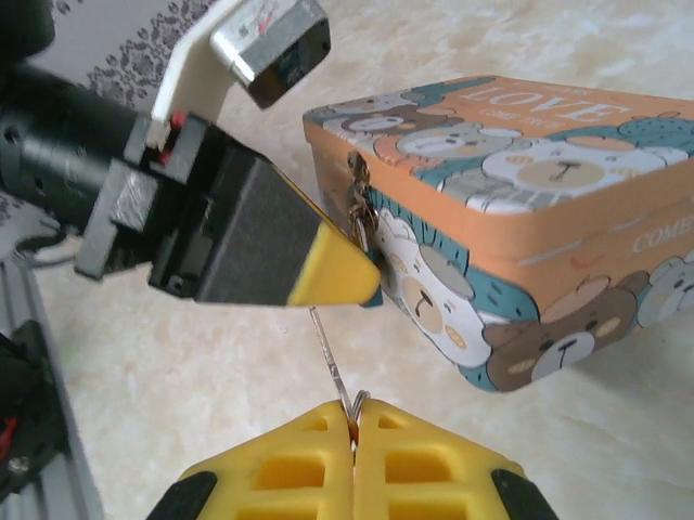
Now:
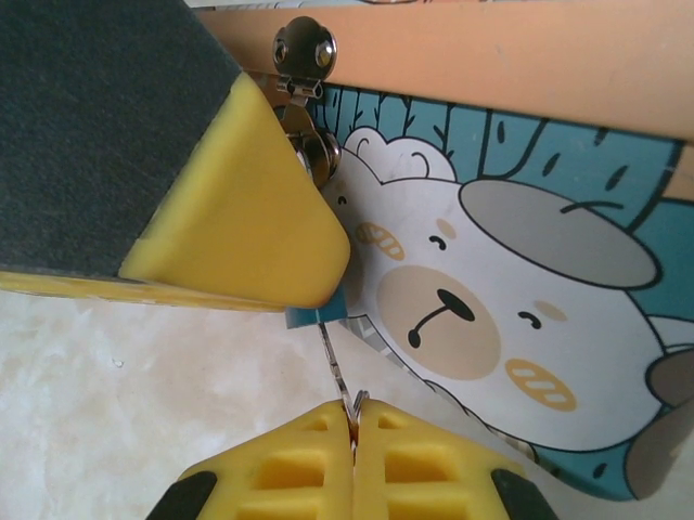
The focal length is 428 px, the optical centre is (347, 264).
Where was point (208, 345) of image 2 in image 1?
[343, 316]
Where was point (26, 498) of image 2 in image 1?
[239, 411]
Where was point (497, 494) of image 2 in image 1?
on the gripper
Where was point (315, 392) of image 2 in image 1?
[419, 346]
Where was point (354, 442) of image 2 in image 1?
on the gripper
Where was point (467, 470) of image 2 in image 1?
on the gripper
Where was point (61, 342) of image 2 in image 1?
[245, 317]
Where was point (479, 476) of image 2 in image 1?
on the gripper
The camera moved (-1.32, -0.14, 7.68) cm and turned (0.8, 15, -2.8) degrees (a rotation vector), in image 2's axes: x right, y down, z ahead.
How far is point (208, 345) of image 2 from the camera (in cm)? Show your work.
Same point in image 1: (343, 316)
Lens distortion: small
Corrected for the turn = (343, 316) rotated by (-0.8, -15, 2.8) degrees = (225, 321)
Parallax in y = 321 - 345 = -24 px
Pixels from centre = 321 - 264 = 57 px
Depth = (focal length × move down - pixels from centre × move ahead) / parallax = (428 × (-0.14) - 57 × 7.68) / (-24) = (-59.92 - 437.76) / (-24) = -497.68 / (-24) = 20.7 cm
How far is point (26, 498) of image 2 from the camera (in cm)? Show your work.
Same point in image 1: (239, 411)
Lens distortion: small
Corrected for the turn = (239, 411) rotated by (-0.8, -15, 2.8) degrees = (99, 426)
Parallax in x = 99 - 26 = 73 px
Pixels from centre = 99 - 347 = -248 px
Depth = (focal length × move right - pixels from centre × move ahead) / parallax = (428 × (-1.32) - (-248) × 7.68) / 73 = (-564.96 - (-1904.64)) / 73 = 1339.68 / 73 = 18.4 cm
